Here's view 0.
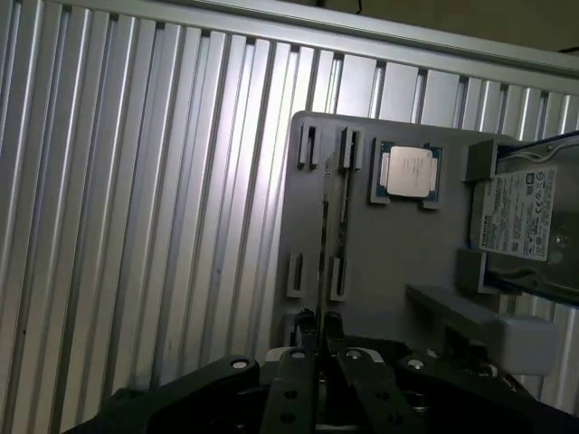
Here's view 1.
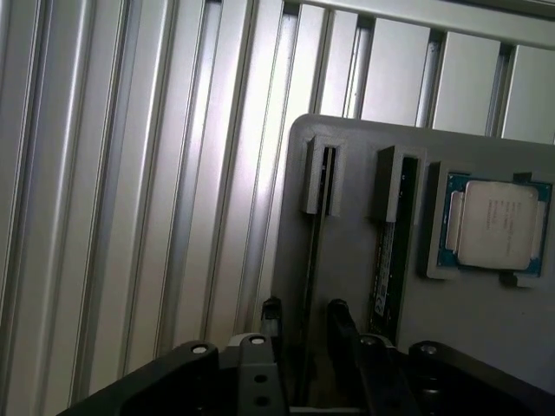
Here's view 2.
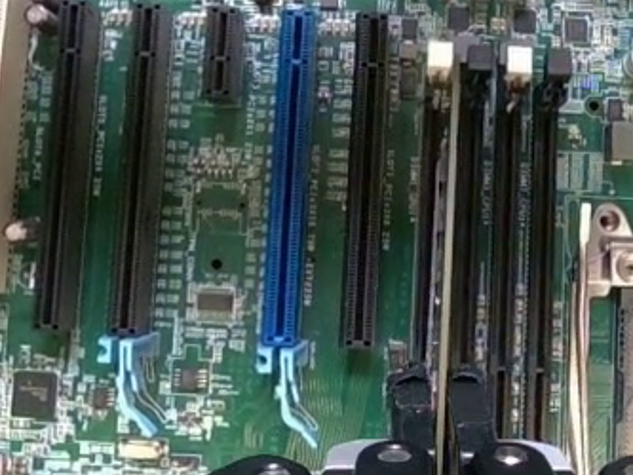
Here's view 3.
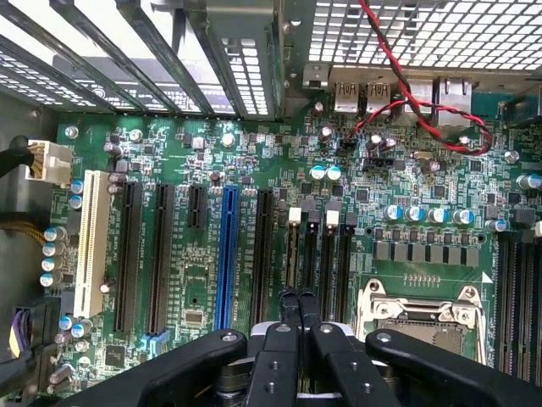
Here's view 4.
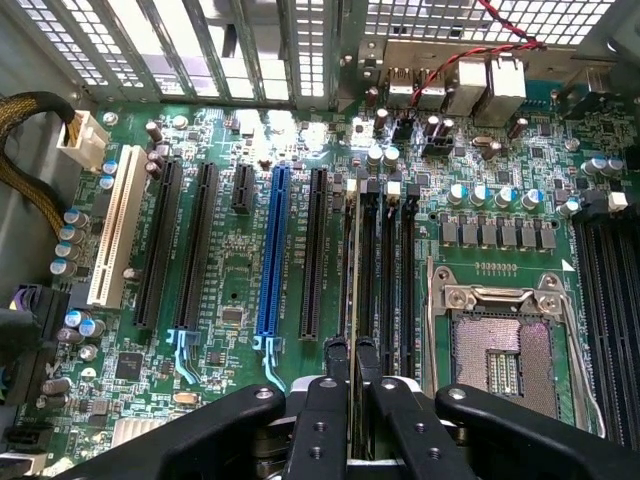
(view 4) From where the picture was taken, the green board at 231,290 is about 20.2 cm away.
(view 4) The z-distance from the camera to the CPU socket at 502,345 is 19.2 cm.
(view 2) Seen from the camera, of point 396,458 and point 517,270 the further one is point 517,270.
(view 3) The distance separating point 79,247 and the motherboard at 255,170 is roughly 11.2 cm.
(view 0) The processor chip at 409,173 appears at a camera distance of 30.2 cm.
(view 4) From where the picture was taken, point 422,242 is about 20.9 cm away.
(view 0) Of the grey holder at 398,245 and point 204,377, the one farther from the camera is the grey holder at 398,245.
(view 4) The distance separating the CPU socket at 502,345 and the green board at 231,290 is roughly 13.8 cm.
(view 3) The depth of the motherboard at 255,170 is 20.4 cm.
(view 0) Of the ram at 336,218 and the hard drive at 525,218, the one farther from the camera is the ram.
